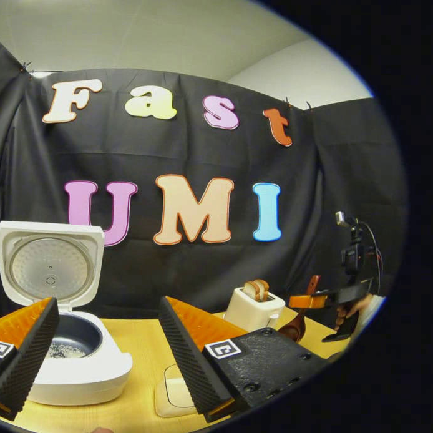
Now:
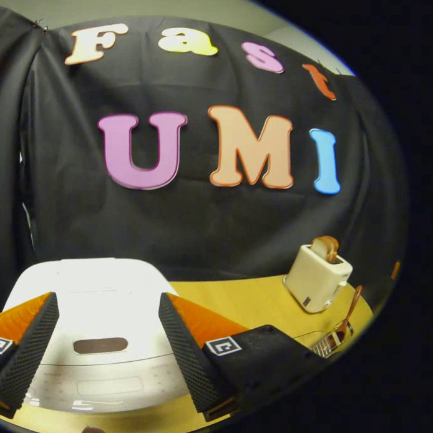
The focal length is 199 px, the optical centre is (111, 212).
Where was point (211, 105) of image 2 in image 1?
[159, 175]
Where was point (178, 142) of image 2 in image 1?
[128, 209]
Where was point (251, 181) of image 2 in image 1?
[190, 239]
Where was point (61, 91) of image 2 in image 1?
[36, 151]
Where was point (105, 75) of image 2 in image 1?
[74, 140]
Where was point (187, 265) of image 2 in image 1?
[137, 306]
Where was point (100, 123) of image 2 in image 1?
[66, 187]
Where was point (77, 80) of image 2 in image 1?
[51, 140]
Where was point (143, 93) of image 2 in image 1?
[104, 161]
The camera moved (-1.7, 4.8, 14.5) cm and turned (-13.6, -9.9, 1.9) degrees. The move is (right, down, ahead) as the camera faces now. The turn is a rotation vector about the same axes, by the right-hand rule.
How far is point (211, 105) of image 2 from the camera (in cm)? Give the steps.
In image 1: (159, 175)
Lens distortion: too large to triangulate
Estimated depth: about 48.7 cm
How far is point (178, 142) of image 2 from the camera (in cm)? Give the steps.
In image 1: (128, 209)
Lens distortion: too large to triangulate
Estimated depth: about 55.8 cm
